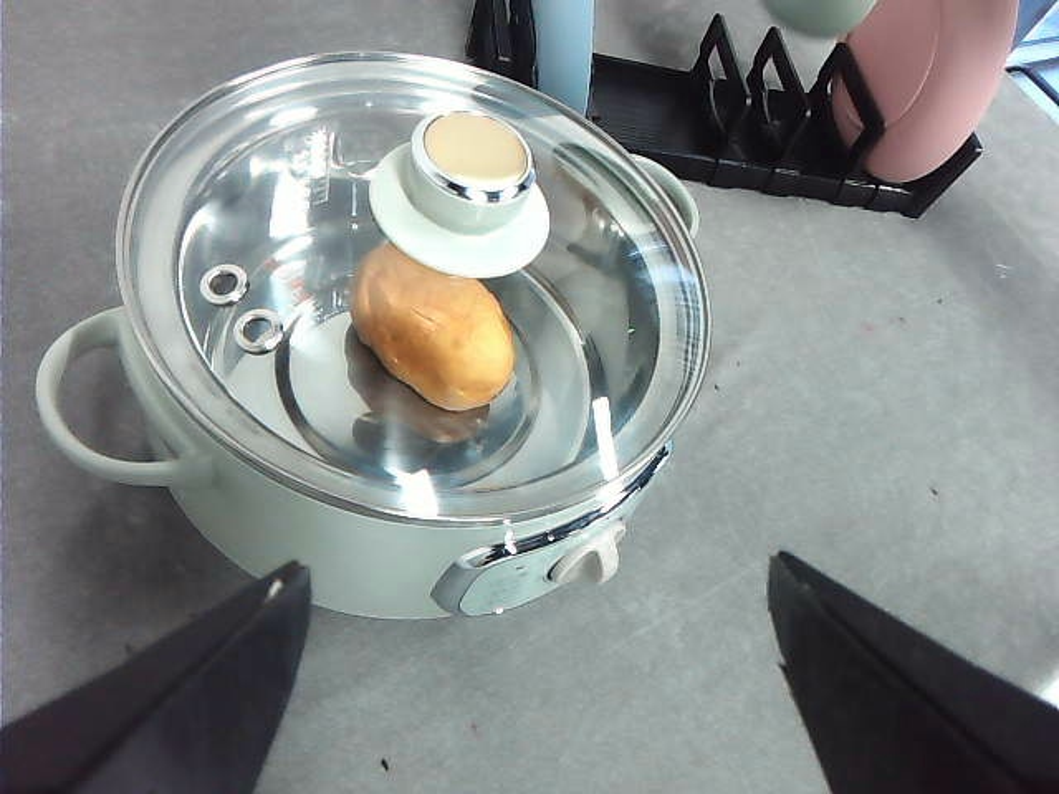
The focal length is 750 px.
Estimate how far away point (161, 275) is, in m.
0.282
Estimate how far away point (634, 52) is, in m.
0.685
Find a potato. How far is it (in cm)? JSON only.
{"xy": [436, 326], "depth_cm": 34.7}
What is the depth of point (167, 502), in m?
0.371
